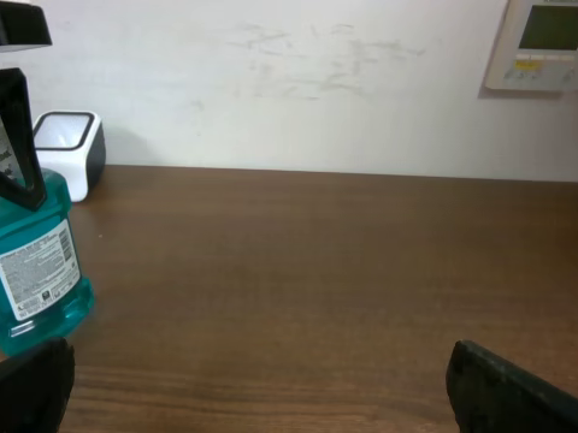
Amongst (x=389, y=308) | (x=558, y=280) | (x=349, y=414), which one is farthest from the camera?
(x=558, y=280)

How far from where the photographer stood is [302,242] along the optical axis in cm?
45.7

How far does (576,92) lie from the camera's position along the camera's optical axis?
2.021ft

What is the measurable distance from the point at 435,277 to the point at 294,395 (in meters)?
0.213

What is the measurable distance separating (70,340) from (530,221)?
56.5 cm

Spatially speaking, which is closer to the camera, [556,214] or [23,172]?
[23,172]

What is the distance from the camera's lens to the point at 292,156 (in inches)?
25.06

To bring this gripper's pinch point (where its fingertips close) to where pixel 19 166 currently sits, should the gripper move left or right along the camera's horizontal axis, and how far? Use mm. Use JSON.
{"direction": "left", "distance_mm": 153}

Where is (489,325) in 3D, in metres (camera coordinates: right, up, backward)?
(0.178, -0.098, -0.362)

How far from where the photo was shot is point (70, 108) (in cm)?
56.9

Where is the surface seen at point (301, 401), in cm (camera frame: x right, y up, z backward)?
(0.8, -13.1, -27.7)

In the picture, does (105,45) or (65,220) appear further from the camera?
(105,45)

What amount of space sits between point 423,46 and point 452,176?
22.1cm

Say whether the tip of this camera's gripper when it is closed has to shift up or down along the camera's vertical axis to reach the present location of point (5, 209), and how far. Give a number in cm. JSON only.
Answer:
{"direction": "up", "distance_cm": 3.9}

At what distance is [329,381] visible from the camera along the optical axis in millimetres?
294

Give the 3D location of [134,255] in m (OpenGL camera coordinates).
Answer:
(-0.167, -0.042, -0.409)

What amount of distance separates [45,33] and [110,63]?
0.321 metres

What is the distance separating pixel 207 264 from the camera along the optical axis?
1.334ft

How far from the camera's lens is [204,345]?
0.311 m

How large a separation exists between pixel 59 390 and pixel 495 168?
0.719 metres

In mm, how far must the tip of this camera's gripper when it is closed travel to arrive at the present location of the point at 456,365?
47

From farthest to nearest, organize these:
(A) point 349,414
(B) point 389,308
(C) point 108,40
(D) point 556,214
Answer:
(D) point 556,214
(C) point 108,40
(B) point 389,308
(A) point 349,414

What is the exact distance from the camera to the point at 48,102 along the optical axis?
56.1cm

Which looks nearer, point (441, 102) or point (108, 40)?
point (108, 40)

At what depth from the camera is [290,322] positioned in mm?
343

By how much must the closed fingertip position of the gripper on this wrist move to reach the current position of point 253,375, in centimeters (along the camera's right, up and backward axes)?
(-1.9, -8.5, -19.6)

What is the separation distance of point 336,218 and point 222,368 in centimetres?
27.3
